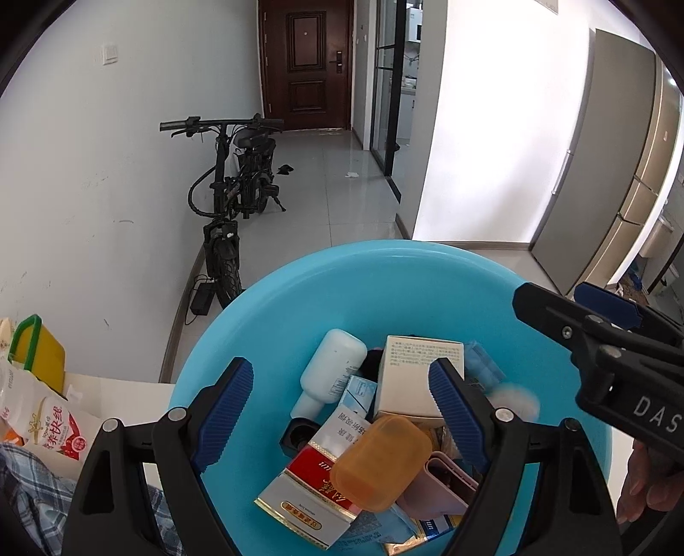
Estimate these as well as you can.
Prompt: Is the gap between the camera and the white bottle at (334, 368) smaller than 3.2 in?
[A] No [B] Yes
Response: A

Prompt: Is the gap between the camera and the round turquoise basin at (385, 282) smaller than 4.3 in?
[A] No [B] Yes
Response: A

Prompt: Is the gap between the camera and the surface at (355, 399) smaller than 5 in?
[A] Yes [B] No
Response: B

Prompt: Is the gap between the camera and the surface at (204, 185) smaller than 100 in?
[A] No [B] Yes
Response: B

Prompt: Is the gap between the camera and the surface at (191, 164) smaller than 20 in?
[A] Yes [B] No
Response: B

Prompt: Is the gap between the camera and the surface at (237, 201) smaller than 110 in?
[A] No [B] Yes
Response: B

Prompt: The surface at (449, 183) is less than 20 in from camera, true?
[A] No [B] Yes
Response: A

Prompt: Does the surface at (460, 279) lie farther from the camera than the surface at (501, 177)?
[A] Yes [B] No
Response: B

